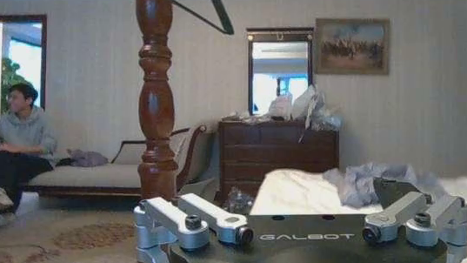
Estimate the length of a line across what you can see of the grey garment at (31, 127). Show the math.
True size ~ 36.9 cm
Opposite edges: (24, 145), (40, 108)
Size in the image = sqrt((40 - 24)**2 + (145 - 108)**2) = 40 px
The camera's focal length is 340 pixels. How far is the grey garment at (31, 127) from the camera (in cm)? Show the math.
Distance = focal length * true size / size in the image = 340 * 36.9 / 40 = 313.6 cm
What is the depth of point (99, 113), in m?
3.90
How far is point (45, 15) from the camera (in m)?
3.96
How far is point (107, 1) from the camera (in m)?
3.93
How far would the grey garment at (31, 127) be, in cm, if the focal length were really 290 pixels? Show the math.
Distance = focal length * true size / size in the image = 290 * 36.9 / 40 = 267.5 cm
